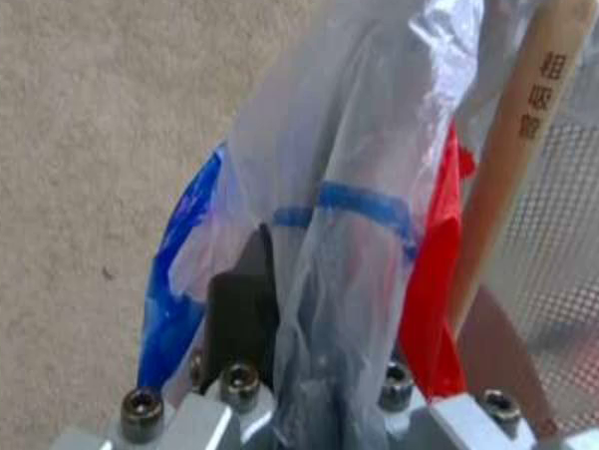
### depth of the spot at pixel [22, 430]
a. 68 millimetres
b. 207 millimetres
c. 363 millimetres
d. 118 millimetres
c

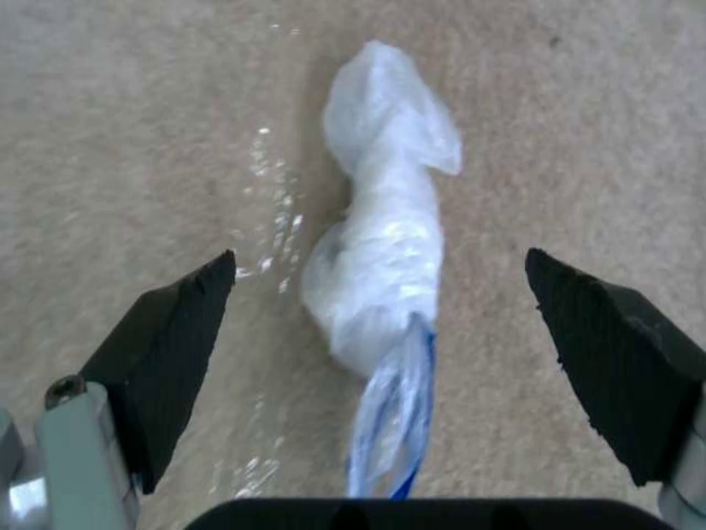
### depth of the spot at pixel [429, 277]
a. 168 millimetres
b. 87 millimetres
a

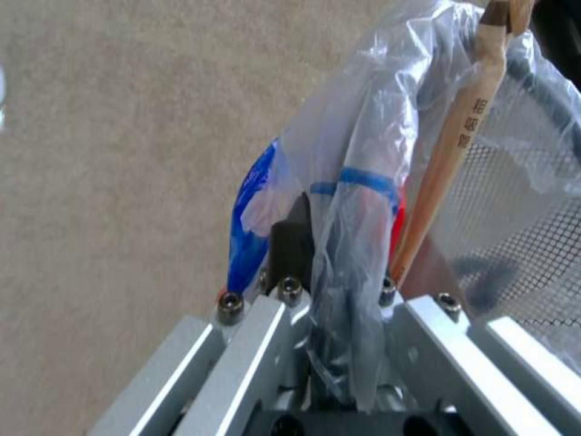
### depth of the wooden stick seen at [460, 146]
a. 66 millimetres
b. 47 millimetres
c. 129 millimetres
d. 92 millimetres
c

